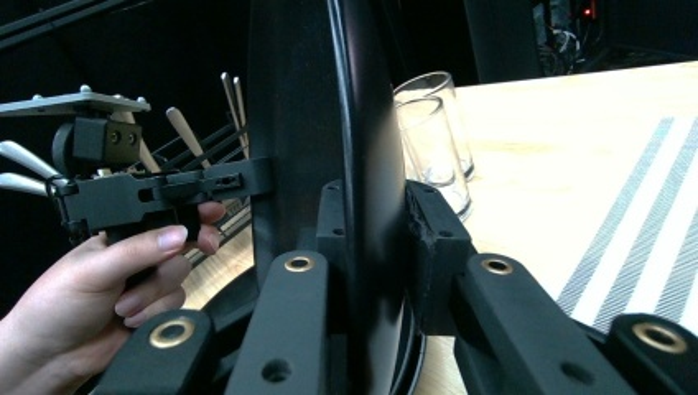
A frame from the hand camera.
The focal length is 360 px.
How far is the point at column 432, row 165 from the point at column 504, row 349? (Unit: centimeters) 25.2cm
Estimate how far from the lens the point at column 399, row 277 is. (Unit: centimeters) 8.2cm
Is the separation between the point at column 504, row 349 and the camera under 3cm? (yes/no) no
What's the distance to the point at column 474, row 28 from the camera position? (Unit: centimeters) 133.5cm
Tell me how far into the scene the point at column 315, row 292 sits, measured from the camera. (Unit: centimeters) 6.4cm
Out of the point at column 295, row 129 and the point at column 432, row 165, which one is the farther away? the point at column 432, row 165
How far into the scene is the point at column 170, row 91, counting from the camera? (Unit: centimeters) 108.3cm
